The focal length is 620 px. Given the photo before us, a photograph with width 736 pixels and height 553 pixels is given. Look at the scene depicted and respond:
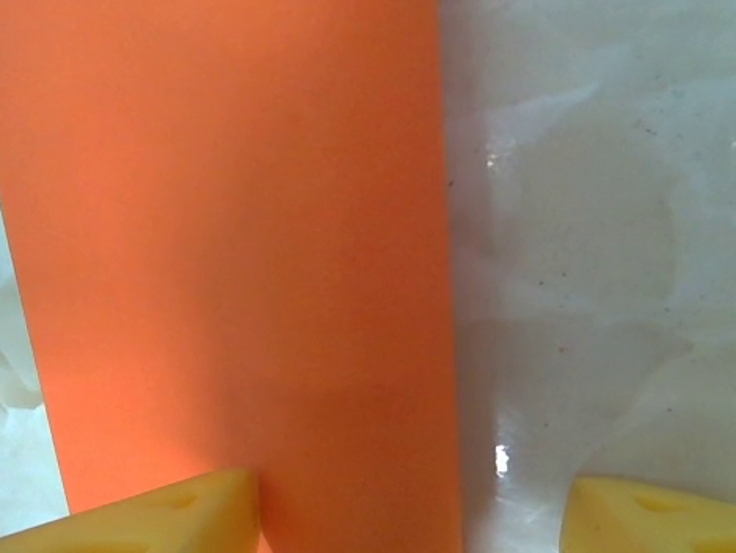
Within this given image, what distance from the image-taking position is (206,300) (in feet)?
0.331

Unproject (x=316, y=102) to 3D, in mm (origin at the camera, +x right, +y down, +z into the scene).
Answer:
(-7, -24, 85)

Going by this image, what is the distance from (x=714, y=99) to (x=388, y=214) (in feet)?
0.142

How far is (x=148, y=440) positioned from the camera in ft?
0.376

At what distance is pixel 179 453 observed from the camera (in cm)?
11.2

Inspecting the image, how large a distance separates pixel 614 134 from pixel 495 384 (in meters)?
0.038

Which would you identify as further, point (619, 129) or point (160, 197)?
point (160, 197)

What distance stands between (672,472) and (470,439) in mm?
29

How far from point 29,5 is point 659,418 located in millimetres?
114

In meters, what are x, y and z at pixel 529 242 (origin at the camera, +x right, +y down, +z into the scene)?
(0.022, -0.005, 0.082)

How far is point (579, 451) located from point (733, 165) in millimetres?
44

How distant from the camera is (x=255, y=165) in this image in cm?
9.1

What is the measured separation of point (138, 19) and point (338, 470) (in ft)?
0.246

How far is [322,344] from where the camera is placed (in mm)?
94

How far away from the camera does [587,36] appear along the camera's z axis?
7.3 cm

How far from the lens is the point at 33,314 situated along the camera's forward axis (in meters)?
0.120

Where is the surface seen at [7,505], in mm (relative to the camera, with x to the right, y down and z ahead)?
(-78, 50, 140)

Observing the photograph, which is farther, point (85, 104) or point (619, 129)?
point (85, 104)

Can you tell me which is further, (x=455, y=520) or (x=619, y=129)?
(x=455, y=520)

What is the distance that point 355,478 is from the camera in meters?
0.098

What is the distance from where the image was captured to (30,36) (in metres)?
0.103
